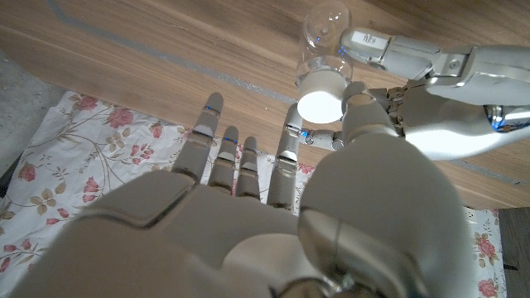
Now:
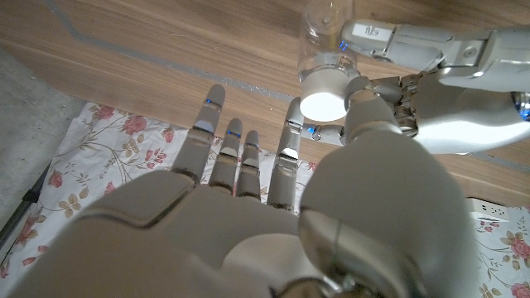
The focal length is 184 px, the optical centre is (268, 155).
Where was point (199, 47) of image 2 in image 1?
[197, 41]
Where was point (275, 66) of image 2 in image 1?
[273, 65]
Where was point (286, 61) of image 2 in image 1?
[285, 61]
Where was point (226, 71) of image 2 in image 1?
[223, 67]
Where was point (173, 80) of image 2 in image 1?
[166, 73]
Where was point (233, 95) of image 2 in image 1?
[228, 92]
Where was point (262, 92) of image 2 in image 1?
[258, 90]
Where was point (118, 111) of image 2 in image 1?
[102, 102]
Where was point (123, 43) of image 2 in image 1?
[115, 30]
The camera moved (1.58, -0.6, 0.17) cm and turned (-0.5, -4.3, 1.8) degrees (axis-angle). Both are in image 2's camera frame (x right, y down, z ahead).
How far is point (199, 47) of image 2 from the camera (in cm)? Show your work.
Match in image 1: (197, 41)
Lens distortion: small, but non-square pixels can throw off triangulation
Estimated depth ≈ 28.8 cm
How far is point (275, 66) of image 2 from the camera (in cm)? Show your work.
Match in image 1: (273, 65)
Lens distortion: small, but non-square pixels can throw off triangulation
Estimated depth ≈ 29.2 cm
